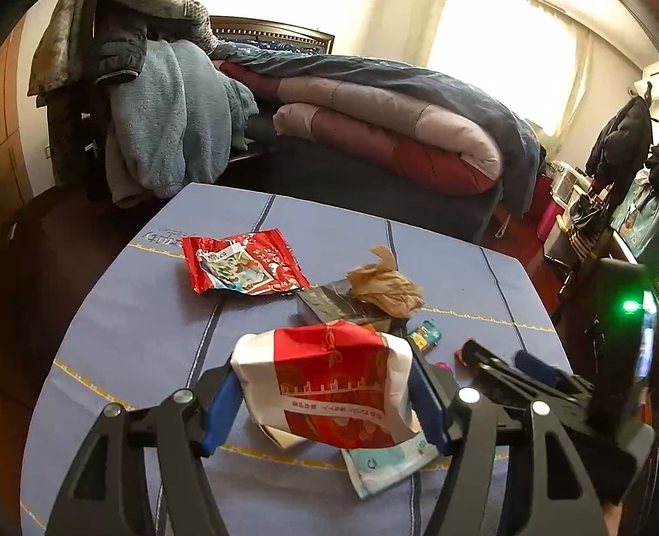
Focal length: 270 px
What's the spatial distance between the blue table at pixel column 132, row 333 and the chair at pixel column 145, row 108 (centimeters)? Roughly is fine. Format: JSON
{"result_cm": 40}
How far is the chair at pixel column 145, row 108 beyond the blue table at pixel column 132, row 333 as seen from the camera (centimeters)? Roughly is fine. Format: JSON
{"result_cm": 15}
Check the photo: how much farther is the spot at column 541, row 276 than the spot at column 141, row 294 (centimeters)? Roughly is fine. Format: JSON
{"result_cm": 119}
